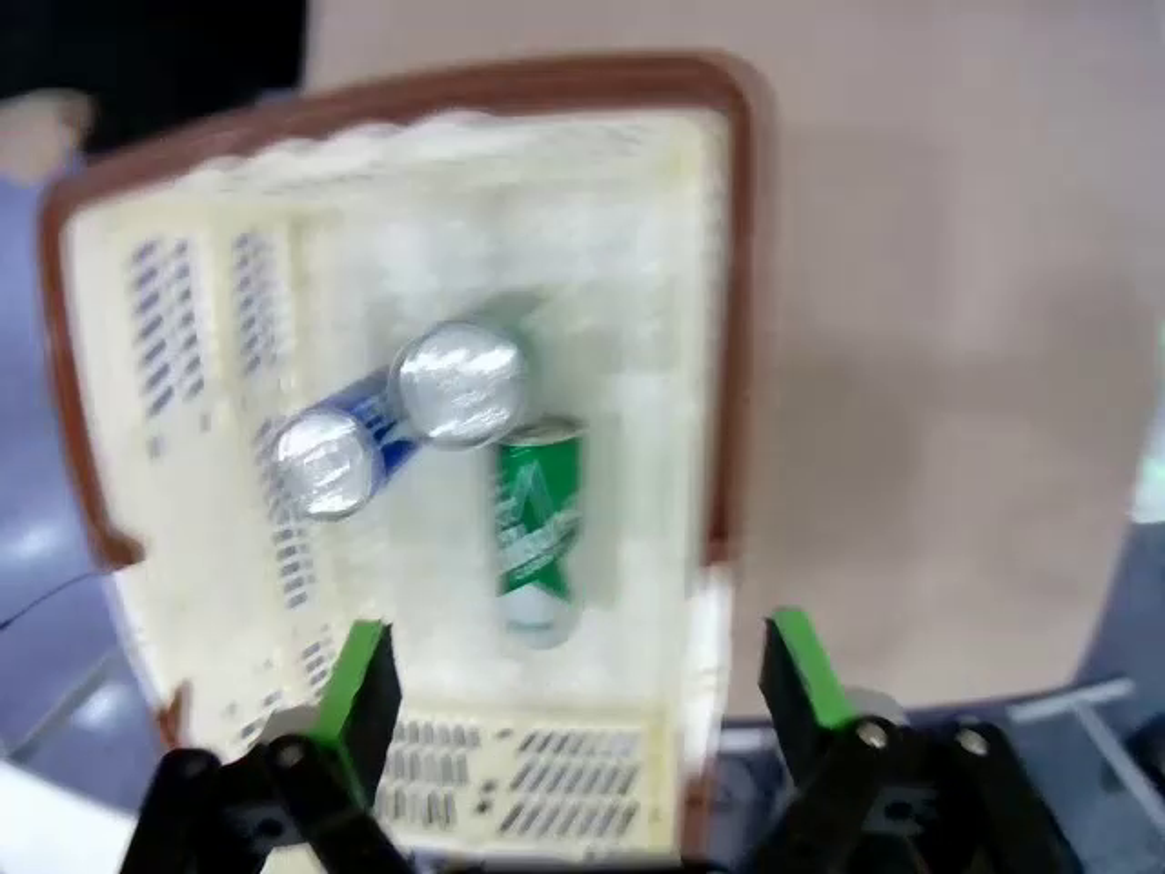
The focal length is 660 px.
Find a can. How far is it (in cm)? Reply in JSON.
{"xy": [539, 456], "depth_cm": 35.0}
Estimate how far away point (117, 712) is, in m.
1.781
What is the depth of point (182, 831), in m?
0.071
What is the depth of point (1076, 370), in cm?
35.0
